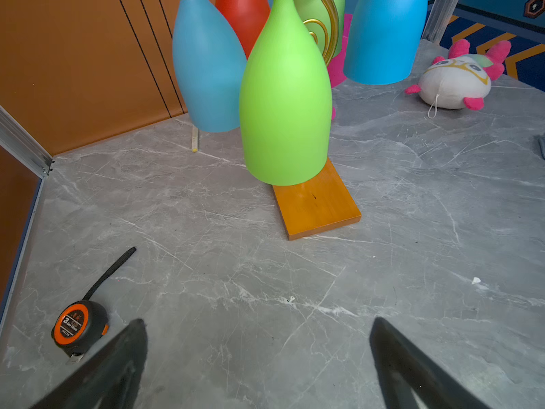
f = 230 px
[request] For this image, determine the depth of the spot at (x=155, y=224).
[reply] 40.6 centimetres
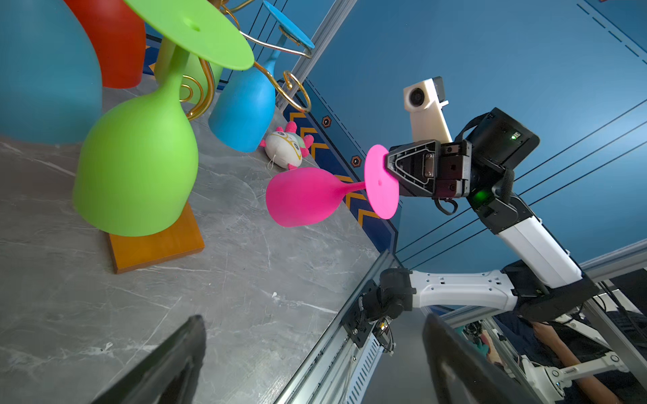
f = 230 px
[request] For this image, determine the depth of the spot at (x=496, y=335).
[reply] 106.4 centimetres
